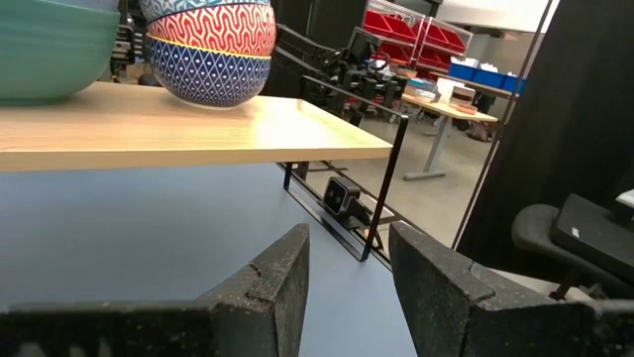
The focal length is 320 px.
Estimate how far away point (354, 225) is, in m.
0.447
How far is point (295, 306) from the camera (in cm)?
7.7
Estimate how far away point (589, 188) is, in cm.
79.3
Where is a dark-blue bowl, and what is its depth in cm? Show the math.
Pixel: (208, 74)
Edges: (152, 66), (262, 86)
Apparent size = √((262 − 152)² + (86 − 66)²) = 112 px
Physical size ≈ 10.7 cm
Depth = focal length × physical size / apparent size = 320 × 10.7 / 112 = 30.6 cm
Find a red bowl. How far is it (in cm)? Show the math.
Pixel: (214, 30)
Edges: (150, 24), (274, 31)
Apparent size = √((274 − 150)² + (31 − 24)²) = 124 px
Physical size ≈ 11.4 cm
Depth = focal length × physical size / apparent size = 320 × 11.4 / 124 = 29.4 cm
